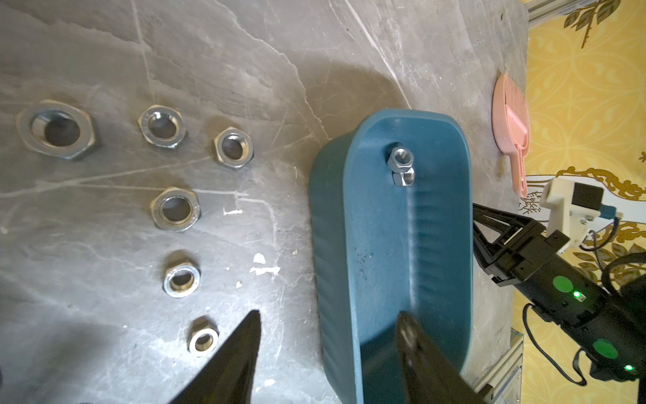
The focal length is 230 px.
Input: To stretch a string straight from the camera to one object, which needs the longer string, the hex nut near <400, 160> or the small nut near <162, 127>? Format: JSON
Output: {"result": "the hex nut"}
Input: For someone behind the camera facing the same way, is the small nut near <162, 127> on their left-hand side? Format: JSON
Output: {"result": "yes"}
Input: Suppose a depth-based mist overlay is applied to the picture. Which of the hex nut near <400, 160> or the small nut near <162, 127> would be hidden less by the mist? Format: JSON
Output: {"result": "the small nut"}
